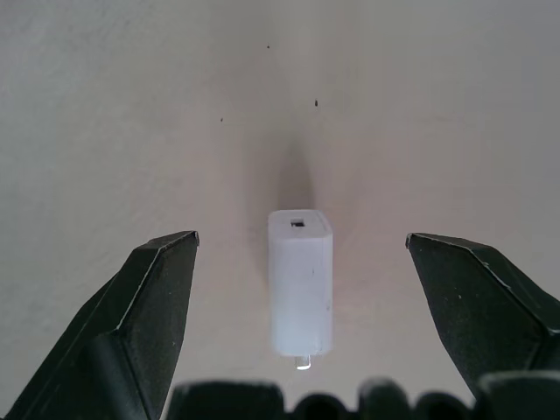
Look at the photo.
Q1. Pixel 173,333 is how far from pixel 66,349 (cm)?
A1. 3 cm

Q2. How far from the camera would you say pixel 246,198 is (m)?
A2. 0.14 m

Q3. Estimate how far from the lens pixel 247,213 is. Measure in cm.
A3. 14 cm

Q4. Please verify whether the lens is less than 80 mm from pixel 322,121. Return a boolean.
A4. false

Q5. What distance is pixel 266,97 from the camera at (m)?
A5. 0.14 m

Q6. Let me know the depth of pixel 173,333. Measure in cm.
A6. 8 cm

